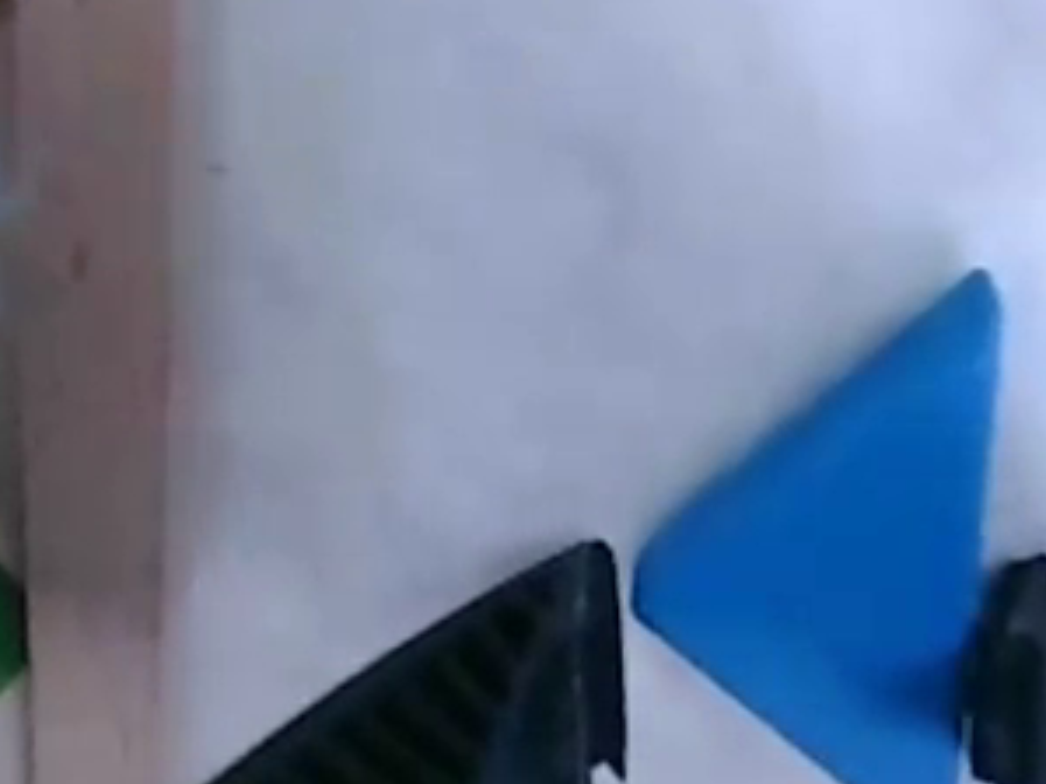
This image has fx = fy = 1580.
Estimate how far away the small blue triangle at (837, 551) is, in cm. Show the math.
True size ≈ 2.4 cm
Edges: (656, 530), (983, 568)
Size in the image = sqrt((983 - 656)^2 + (568 - 530)^2) = 329 px
Depth = focal length * true size / size in the image = 1580 * 2.4 / 329 = 11.5 cm
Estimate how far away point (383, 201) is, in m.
0.11
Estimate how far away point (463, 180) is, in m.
0.11
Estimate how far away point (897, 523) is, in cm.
11.4
